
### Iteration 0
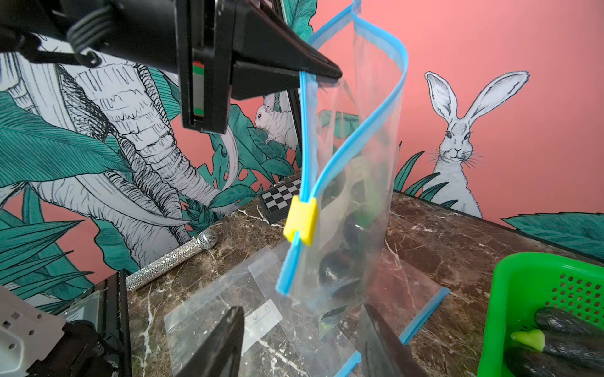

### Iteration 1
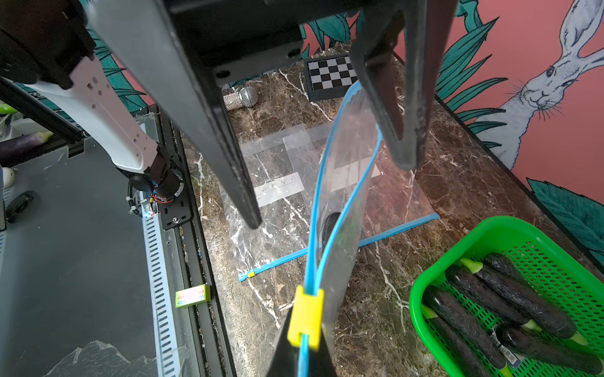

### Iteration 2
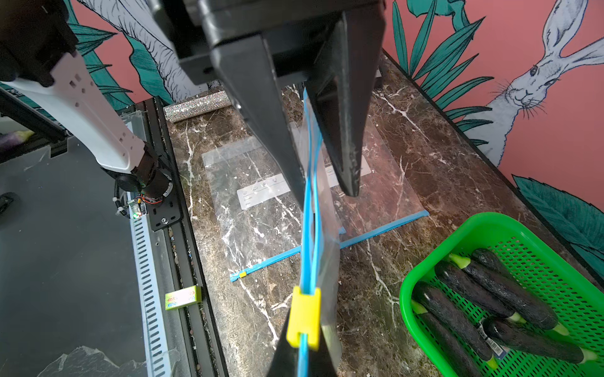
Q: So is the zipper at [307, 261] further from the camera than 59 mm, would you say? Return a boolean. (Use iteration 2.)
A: true
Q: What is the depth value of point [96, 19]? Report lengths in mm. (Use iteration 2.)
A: 479

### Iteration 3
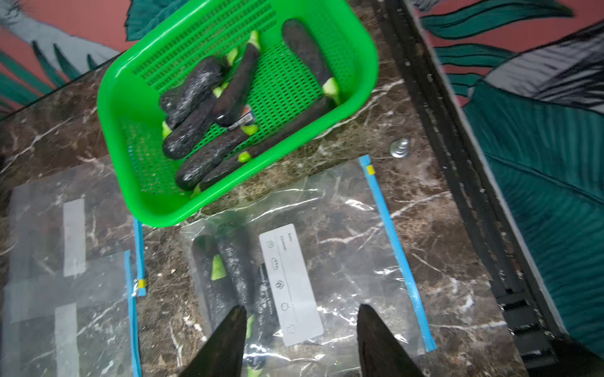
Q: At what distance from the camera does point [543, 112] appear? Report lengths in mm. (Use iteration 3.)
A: 249

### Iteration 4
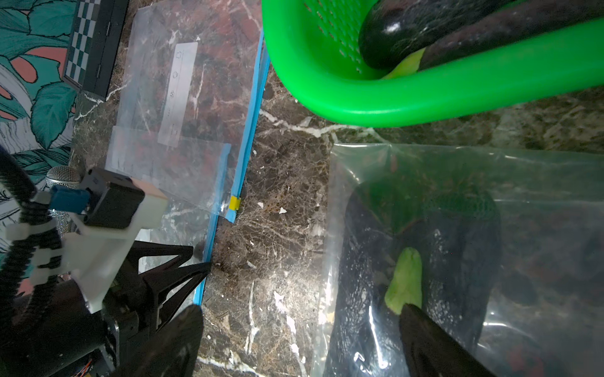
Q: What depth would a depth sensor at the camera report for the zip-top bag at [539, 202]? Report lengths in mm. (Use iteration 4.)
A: 125

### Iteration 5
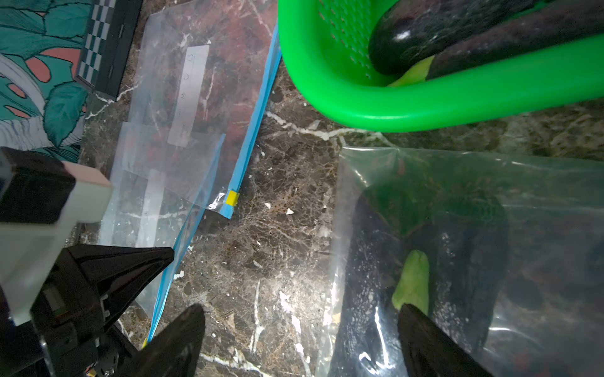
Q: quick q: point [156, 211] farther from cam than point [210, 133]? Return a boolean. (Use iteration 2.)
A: false
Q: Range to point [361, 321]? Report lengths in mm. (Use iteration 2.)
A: 406
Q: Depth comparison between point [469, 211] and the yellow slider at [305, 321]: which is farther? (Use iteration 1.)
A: point [469, 211]
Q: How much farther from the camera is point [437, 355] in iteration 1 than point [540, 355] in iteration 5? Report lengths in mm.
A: 173
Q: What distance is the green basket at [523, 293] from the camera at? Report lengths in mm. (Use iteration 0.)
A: 302
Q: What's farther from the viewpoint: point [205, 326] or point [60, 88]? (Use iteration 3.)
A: point [60, 88]
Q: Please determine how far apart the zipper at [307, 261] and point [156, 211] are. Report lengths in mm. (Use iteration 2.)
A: 535
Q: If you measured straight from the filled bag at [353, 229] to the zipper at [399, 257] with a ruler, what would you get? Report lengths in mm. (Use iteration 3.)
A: 74
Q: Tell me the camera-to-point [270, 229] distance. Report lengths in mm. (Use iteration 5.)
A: 224
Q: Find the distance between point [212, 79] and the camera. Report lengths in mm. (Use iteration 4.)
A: 271
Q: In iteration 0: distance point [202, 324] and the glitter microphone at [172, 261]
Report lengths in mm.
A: 207
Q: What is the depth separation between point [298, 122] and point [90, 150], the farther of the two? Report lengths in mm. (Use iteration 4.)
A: 248
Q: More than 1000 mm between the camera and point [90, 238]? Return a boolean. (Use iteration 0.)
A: false
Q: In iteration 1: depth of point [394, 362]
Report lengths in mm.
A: 377
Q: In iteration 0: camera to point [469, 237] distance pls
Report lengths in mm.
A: 451
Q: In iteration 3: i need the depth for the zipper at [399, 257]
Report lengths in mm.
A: 304
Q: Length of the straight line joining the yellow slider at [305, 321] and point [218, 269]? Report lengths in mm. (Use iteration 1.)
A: 440
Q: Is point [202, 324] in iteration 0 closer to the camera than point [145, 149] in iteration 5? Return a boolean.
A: false
